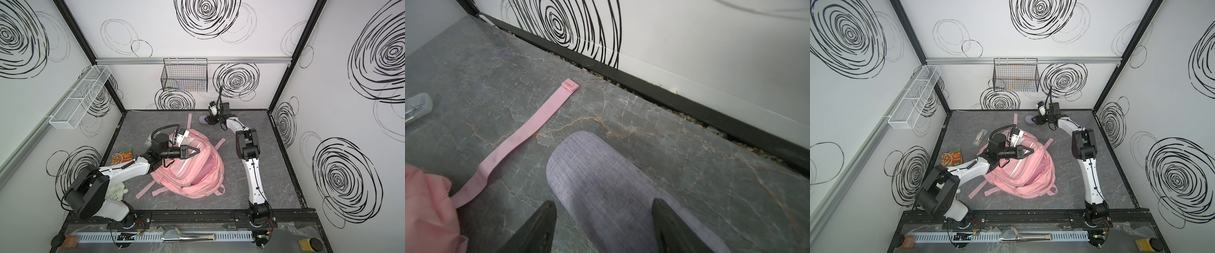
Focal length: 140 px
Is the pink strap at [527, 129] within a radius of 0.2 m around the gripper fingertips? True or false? true
